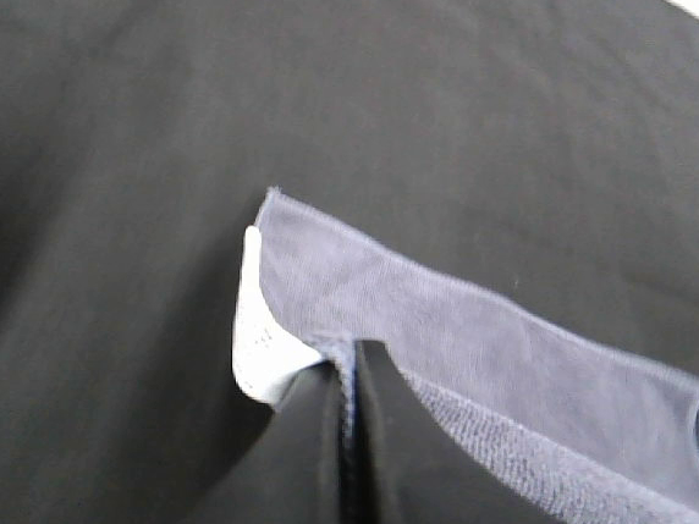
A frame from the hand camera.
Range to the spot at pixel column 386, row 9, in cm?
54.3 cm
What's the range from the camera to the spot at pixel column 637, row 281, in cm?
50.5 cm
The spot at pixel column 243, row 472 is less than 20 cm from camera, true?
yes
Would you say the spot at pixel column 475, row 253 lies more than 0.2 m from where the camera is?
yes
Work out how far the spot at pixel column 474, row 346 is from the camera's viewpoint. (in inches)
15.3 in
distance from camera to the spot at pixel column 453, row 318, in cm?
39.4 cm
